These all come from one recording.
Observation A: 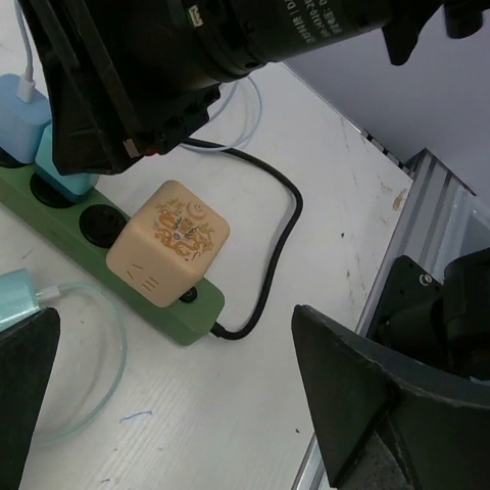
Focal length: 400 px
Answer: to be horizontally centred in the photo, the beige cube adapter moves right.
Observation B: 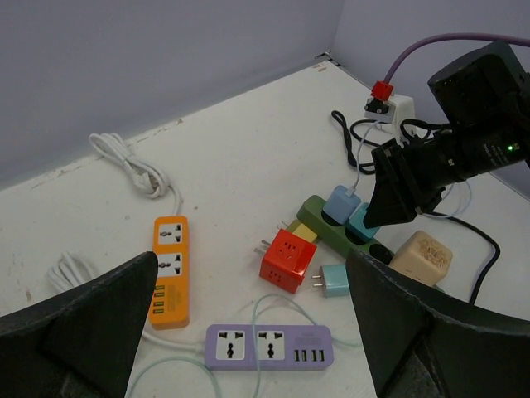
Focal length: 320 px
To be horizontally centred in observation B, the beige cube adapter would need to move left.
